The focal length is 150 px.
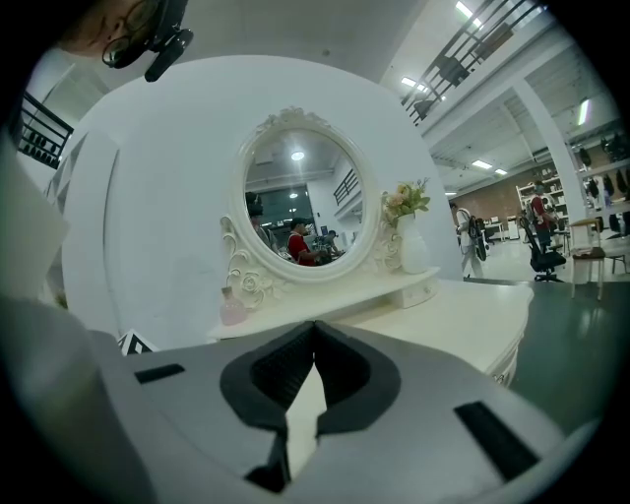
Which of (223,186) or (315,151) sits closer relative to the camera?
(223,186)

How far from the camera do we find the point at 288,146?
52.2 cm

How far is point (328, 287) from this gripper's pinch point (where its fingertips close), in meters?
0.39

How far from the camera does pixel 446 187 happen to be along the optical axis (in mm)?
3355

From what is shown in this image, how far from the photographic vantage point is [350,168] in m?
0.57

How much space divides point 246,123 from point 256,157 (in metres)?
0.20

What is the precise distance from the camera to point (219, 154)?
1.529 feet

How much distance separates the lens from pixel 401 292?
41.1cm

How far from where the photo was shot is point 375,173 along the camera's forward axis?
564 millimetres

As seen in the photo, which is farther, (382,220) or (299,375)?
(382,220)

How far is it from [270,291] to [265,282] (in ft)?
0.12

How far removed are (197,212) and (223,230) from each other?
15.3 cm

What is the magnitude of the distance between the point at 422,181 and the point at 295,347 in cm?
87.9

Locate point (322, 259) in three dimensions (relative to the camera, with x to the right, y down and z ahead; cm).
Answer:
(2.5, 3.2, 51.0)

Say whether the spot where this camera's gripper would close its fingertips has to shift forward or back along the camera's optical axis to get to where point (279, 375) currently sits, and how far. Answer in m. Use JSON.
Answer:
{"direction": "back", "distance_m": 0.042}

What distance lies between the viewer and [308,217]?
526 mm

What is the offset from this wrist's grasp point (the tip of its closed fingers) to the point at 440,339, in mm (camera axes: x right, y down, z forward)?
(268, 132, 119)

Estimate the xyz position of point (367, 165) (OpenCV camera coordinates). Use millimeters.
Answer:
(209, -335, 527)

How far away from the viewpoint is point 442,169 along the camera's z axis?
2.68 metres

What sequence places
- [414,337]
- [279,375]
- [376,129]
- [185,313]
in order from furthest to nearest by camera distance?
[376,129]
[185,313]
[414,337]
[279,375]

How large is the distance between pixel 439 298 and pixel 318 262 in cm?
42.3

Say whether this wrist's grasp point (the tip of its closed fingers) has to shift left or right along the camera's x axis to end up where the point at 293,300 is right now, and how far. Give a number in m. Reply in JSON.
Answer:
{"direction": "left", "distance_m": 0.061}

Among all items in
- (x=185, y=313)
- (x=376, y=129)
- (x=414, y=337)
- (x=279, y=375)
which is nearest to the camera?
(x=279, y=375)

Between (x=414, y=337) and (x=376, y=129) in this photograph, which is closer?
(x=414, y=337)

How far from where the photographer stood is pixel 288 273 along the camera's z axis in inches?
17.75

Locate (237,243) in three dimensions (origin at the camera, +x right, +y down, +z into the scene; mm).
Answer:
(-244, -20, 439)

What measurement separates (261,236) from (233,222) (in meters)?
0.10
